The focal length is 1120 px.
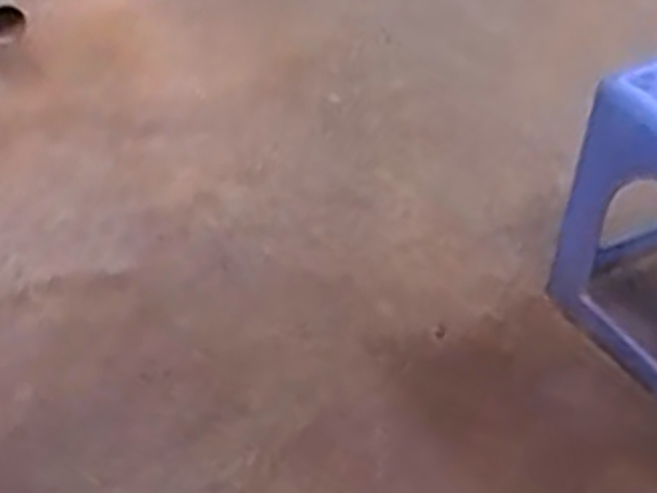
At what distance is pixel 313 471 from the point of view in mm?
836

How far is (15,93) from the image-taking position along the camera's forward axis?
1.339m

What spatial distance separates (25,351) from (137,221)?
21.0cm

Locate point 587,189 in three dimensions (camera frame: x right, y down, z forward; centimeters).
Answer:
(20.0, -4.4, 85.9)

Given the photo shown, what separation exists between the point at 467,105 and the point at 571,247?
1.244 ft

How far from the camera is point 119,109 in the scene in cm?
126.0

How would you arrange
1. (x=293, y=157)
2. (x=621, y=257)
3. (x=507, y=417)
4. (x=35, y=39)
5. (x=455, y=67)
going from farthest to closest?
(x=35, y=39) → (x=455, y=67) → (x=293, y=157) → (x=621, y=257) → (x=507, y=417)

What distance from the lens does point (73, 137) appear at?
3.998 feet

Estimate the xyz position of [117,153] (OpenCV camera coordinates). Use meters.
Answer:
(-0.216, -0.095, 1.175)

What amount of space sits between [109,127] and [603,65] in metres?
0.603

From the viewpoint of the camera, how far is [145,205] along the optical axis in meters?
1.116

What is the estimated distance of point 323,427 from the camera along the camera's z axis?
2.826 feet

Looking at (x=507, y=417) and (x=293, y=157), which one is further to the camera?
(x=293, y=157)

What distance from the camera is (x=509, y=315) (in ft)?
3.017

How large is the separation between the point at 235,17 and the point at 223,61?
0.145 m

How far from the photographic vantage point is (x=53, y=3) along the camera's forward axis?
1.522 metres

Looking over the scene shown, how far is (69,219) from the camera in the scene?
106.8 cm

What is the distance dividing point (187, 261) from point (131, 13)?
545 millimetres

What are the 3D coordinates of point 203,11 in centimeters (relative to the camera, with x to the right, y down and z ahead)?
(-16.0, -30.2, 147.6)

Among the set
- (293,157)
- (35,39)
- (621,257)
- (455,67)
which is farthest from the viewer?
(35,39)

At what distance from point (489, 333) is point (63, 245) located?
39.5 centimetres

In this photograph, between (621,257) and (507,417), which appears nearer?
(507,417)

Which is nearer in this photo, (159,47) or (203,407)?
(203,407)
